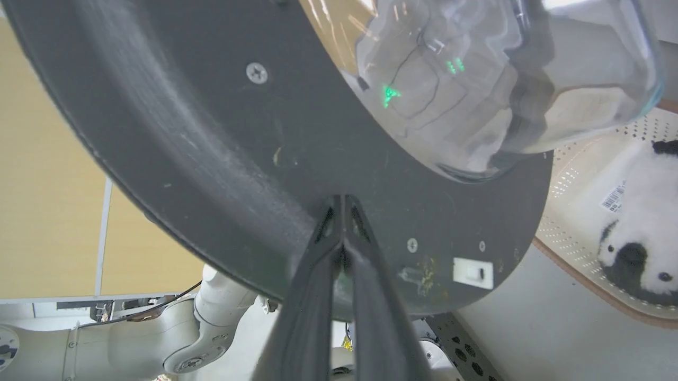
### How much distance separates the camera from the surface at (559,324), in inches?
About 18.0 inches

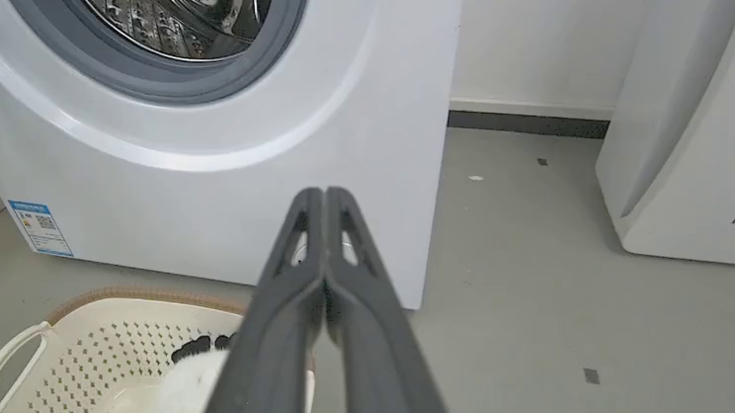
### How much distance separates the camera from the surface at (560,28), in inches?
About 35.2 inches

